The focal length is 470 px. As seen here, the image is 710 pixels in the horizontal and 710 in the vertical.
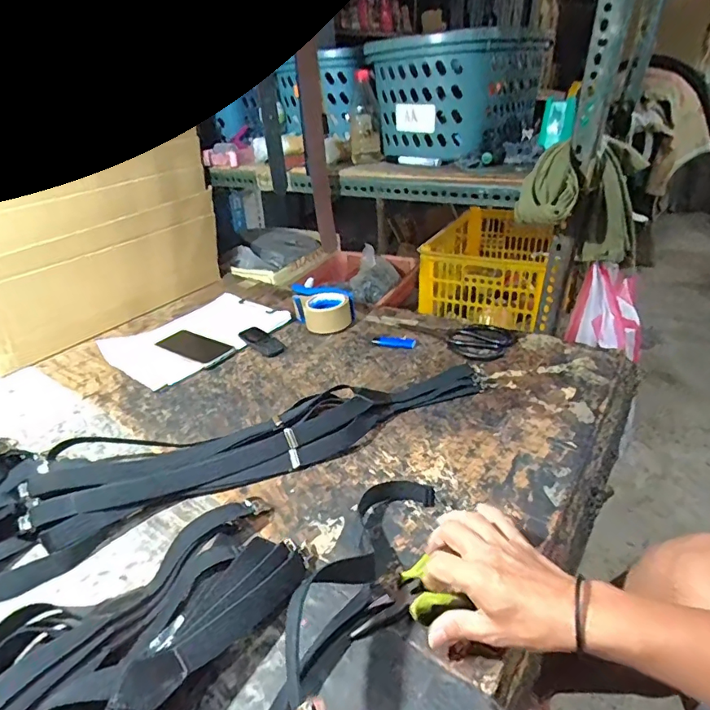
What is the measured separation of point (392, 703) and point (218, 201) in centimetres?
139.9

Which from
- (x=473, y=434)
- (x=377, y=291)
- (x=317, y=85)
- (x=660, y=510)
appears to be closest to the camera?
(x=473, y=434)

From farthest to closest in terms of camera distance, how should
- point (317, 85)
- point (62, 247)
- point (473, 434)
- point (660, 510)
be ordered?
1. point (660, 510)
2. point (62, 247)
3. point (317, 85)
4. point (473, 434)

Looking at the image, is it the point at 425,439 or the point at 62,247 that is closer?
the point at 425,439

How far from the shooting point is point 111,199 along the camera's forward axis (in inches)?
36.71

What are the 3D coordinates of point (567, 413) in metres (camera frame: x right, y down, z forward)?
(0.297, 0.081, 0.658)

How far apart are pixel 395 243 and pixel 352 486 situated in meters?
2.280

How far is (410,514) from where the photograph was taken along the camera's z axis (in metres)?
0.540

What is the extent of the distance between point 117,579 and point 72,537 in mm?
71

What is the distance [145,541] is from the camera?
0.548 meters

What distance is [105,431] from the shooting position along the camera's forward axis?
73.0 centimetres

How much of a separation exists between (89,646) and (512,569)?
0.378 metres

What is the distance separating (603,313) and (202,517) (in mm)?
711

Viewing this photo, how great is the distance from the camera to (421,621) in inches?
17.04

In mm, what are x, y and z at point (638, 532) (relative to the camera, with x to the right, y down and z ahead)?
(826, 518, 1372)

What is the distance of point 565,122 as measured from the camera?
762mm

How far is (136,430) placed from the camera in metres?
0.727

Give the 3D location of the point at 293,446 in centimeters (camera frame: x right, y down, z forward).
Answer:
(-8.2, 12.2, 63.0)

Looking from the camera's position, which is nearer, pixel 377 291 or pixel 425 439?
pixel 425 439

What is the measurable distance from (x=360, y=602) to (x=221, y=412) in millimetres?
405

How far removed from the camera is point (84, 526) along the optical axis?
0.529 metres

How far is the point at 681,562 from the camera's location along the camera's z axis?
0.464m
